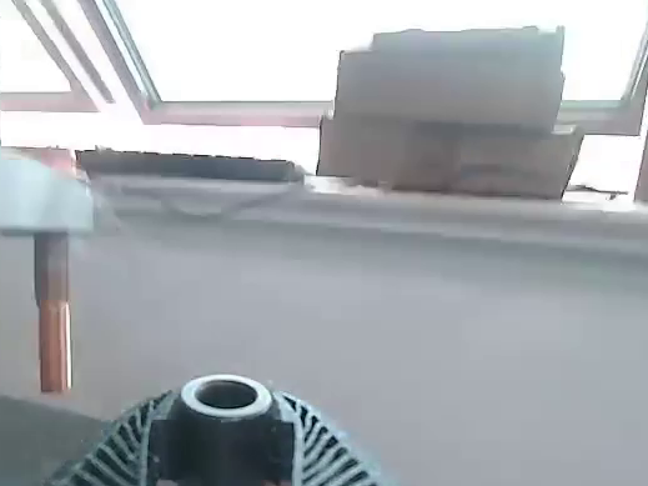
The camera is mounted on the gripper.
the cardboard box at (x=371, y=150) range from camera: 0.345 meters
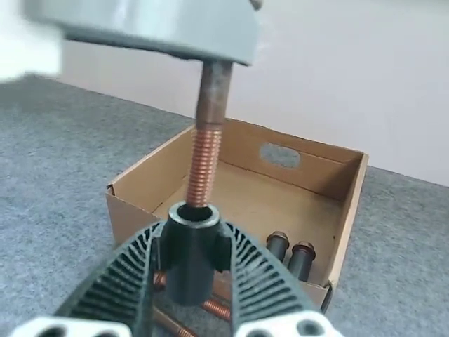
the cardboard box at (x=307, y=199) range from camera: 0.360 meters
